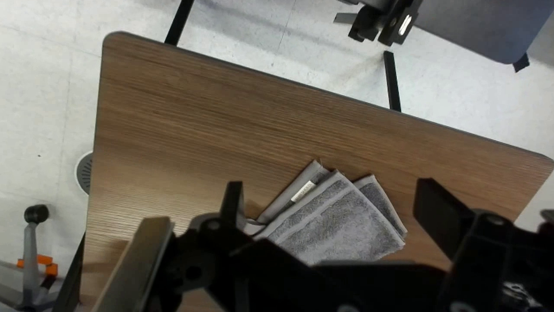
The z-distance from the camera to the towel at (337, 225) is 48.6 cm.
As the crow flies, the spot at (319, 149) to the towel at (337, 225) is 12.7 cm.
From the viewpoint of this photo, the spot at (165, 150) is 42.8 cm away.
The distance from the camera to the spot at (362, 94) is 120.6 cm.
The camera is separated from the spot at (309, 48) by 111.5 cm.
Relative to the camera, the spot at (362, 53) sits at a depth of 113.7 cm.
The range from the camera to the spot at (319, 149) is 44.3 cm.
